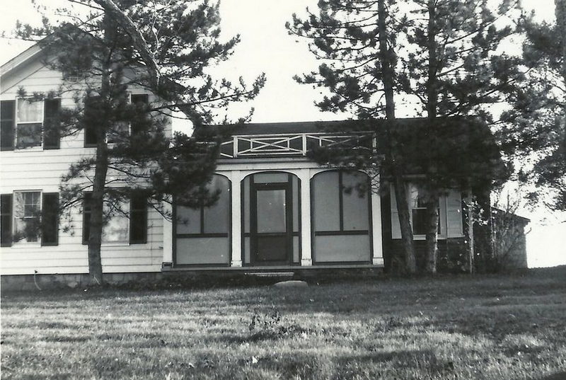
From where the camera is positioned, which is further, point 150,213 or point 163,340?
point 150,213

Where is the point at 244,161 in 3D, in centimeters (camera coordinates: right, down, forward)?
(-109, -80, 1725)

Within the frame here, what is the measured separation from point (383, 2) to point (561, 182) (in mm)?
7717

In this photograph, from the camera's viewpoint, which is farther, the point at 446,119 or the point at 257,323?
the point at 446,119

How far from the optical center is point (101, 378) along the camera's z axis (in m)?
5.59

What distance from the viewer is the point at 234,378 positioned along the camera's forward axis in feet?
18.4

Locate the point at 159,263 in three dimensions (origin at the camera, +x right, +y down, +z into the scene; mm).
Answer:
(-3597, 2144, 17844)

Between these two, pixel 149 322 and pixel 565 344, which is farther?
pixel 149 322

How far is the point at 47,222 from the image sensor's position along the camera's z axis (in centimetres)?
1498

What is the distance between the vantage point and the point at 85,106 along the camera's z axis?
44.4ft

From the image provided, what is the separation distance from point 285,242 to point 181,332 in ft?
32.0

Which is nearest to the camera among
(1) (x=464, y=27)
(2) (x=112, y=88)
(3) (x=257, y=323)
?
(3) (x=257, y=323)

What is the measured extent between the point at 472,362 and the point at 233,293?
7184 millimetres

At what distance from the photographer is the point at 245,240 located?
17562 mm

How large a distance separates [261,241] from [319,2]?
270 inches

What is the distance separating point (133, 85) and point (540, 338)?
13915 mm

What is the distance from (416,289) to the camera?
1240cm

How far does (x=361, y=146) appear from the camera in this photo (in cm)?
1672

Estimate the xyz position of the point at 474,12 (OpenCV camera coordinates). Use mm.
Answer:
(5073, -4707, 16234)

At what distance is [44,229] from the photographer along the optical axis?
14.8 meters

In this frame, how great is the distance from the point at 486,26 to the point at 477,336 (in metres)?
11.4

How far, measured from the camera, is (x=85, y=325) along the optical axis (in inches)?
331

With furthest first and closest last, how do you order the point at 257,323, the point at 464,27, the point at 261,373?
1. the point at 464,27
2. the point at 257,323
3. the point at 261,373
